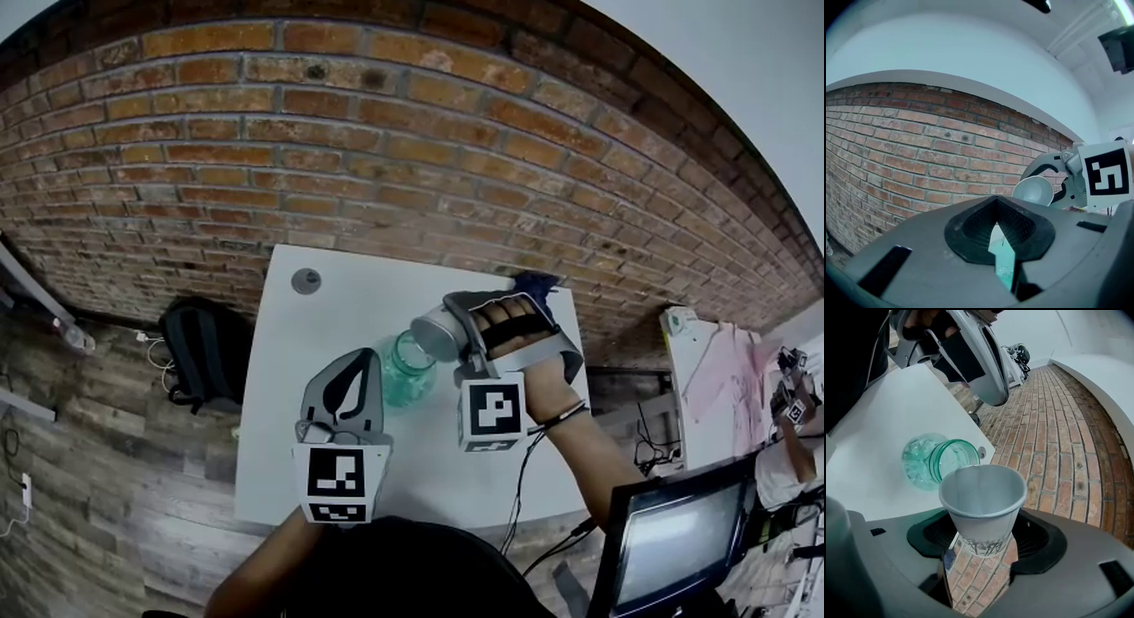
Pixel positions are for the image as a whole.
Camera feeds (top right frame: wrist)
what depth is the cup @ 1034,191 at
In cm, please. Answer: 15.0 centimeters
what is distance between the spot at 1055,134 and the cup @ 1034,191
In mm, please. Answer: 693 millimeters
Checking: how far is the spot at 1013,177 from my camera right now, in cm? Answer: 45.7 centimeters
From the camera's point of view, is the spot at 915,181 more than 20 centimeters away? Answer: yes
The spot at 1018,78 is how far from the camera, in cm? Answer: 37.4 centimeters
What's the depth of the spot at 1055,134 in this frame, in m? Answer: 0.571 meters
